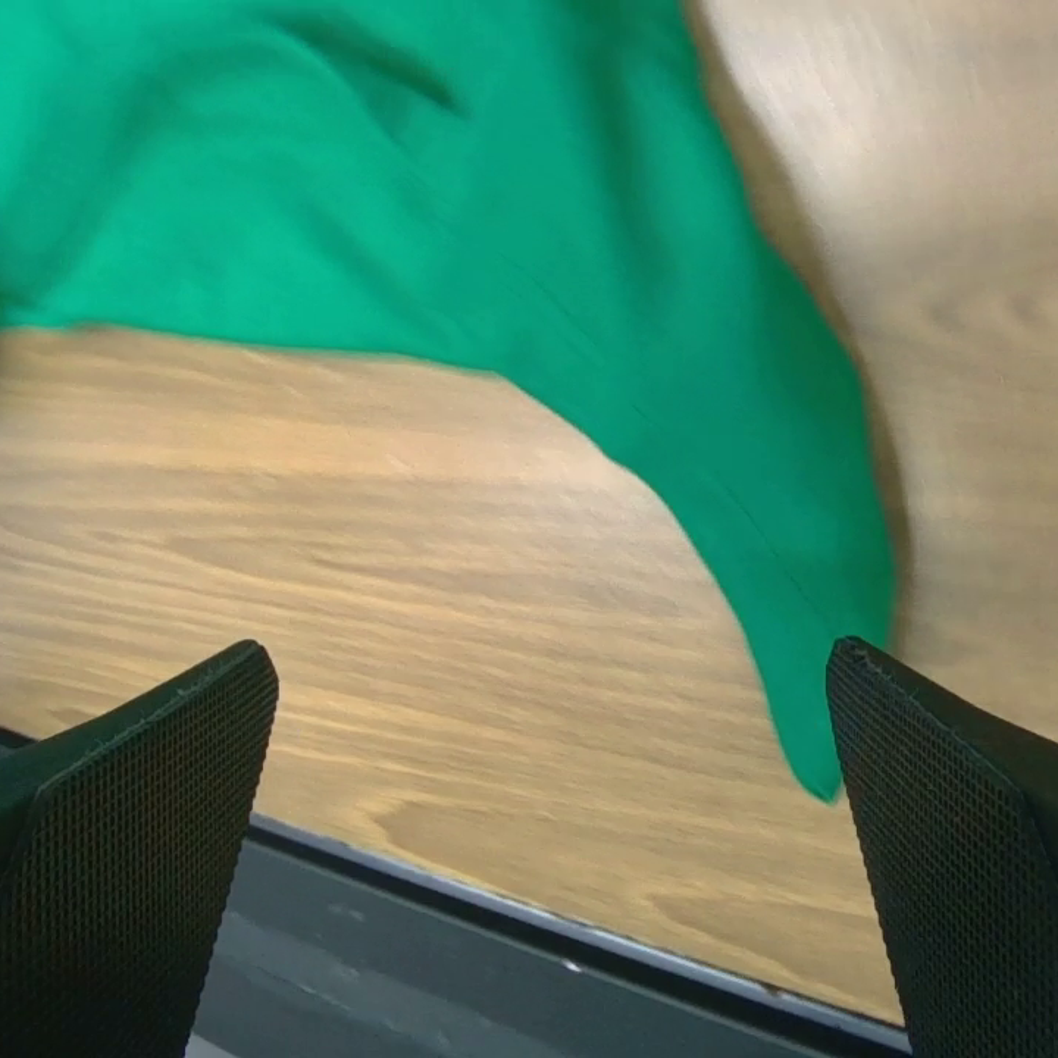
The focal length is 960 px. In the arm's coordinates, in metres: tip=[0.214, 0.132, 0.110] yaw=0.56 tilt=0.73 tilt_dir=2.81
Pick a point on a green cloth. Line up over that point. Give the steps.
Green cloth: at (419, 178)
Going straight down, the gripper lands at: (759, 510)
Error right in the image ≈ -0.096 m
Error up in the image ≈ 0.079 m
Image right, in the arm's axes = (cos(yaw), sin(yaw)) = (cos(0.56), sin(0.56)) = (0.847, 0.531)
Image up, in the arm's axes = (-sin(yaw), cos(yaw)) = (-0.531, 0.847)
Move = error right × image right + error up × image up = -0.096 × (0.847, 0.531) + 0.079 × (-0.531, 0.847) = (-0.123, 0.016) m
Target = tip + move = (0.214, 0.132) + (-0.123, 0.016) = (0.091, 0.148) m
Distance to move = √((-0.123)² + 0.016²) = 0.124 m
Lined up to begin with (within 0.02 m)? 0.124 ≥ 0.02, so no
